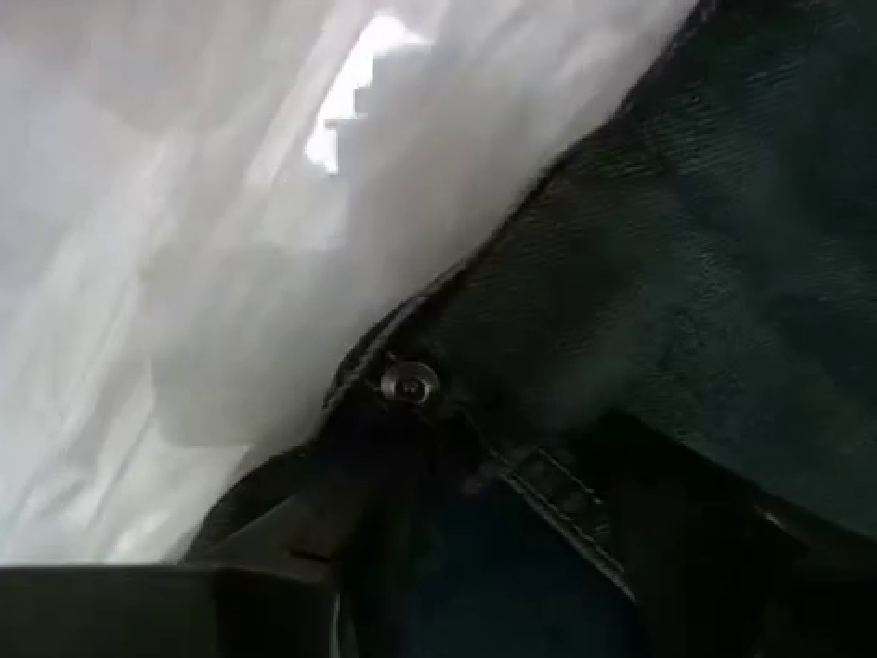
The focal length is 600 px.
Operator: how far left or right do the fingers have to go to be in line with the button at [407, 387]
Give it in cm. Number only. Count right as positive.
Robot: -1.8
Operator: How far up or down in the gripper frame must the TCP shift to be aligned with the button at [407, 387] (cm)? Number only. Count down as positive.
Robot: -1.0
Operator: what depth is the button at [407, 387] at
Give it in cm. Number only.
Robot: 10.8
